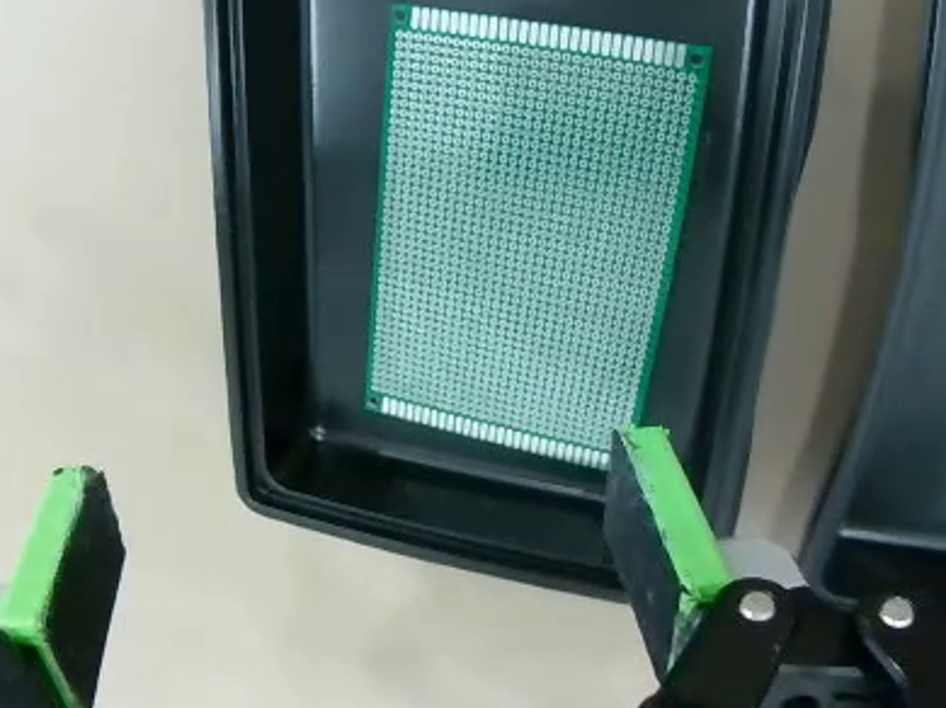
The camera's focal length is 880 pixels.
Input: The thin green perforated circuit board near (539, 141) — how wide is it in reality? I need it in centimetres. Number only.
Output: 7.8
